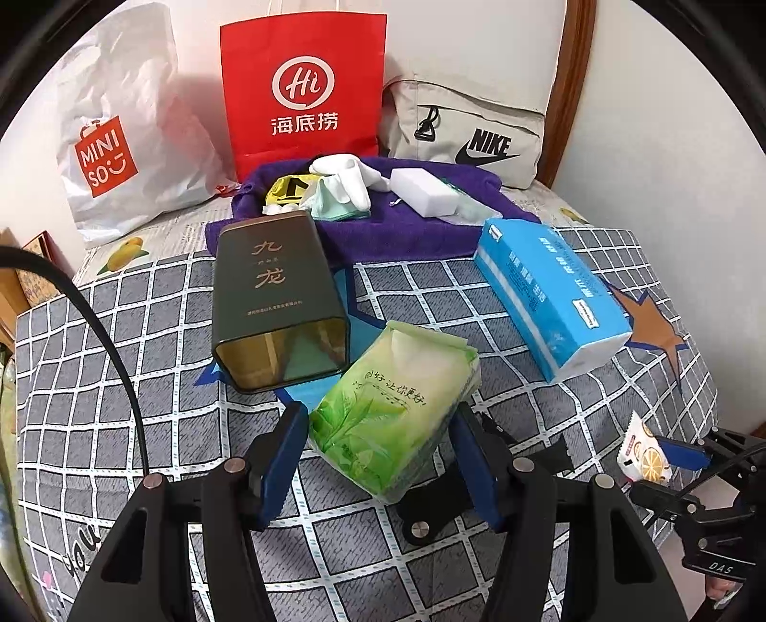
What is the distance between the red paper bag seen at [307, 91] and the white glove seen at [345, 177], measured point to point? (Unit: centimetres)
19

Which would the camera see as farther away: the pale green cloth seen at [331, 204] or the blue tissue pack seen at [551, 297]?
pale green cloth

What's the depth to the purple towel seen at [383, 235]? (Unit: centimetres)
26

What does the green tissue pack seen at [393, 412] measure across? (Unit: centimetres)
5

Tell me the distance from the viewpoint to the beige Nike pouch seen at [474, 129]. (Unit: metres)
0.38

